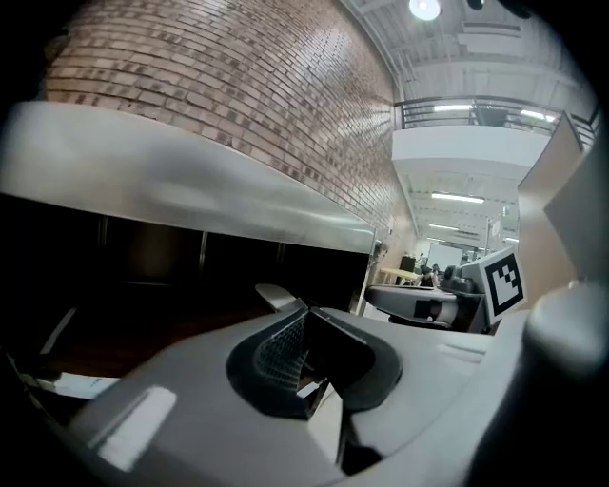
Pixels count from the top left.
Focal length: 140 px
the surface at column 291, row 217 depth from viewpoint (cm): 18
distance from the surface at column 277, row 176 to the surface at column 327, row 221 (cm): 11
depth order the surface at column 275, row 179 vs the surface at column 391, row 194 - farther: surface at column 391, row 194
the surface at column 327, row 221 observed depth (cm): 23
